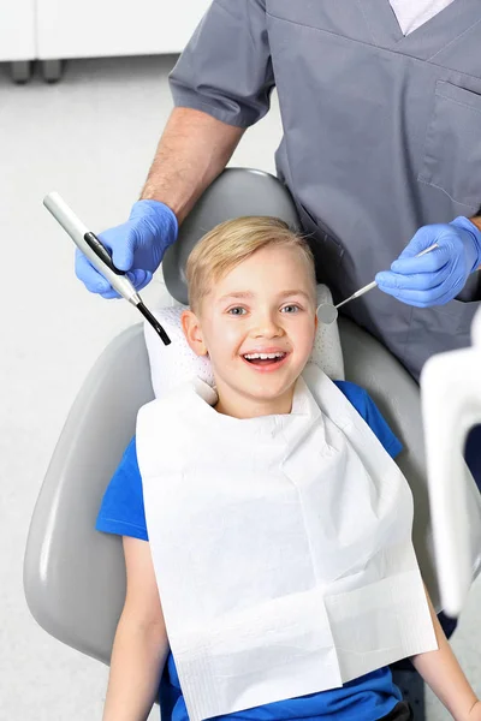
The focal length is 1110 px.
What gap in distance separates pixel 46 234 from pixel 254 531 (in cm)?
165

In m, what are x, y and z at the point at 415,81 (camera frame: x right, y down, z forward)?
(0.23, -0.37, 1.48)

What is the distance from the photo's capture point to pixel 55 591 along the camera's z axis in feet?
4.60

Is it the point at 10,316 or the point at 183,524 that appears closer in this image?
the point at 183,524

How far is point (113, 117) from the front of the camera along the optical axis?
11.2 ft

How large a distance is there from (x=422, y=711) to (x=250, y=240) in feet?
2.74

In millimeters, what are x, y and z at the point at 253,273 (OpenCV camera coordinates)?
(17, -118, 1511)

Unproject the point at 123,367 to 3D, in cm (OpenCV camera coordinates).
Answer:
(-17, 1, 161)

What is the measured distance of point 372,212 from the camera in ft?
5.21

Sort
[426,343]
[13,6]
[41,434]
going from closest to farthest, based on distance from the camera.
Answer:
[426,343] → [41,434] → [13,6]

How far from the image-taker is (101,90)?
3.57 metres

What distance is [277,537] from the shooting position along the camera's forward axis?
144 centimetres

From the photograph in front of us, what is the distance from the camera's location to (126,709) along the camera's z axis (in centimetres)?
138

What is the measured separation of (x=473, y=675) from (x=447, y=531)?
0.62 meters

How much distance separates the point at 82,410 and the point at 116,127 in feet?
6.58

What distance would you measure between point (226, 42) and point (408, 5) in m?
0.30

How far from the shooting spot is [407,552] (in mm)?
1499

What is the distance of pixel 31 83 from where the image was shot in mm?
3564

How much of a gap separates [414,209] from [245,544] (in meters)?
0.53

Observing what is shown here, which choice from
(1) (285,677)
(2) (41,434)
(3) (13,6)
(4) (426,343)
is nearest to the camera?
(1) (285,677)

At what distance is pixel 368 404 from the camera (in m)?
1.63

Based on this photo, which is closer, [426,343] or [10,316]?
[426,343]

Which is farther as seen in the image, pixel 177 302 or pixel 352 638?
pixel 177 302
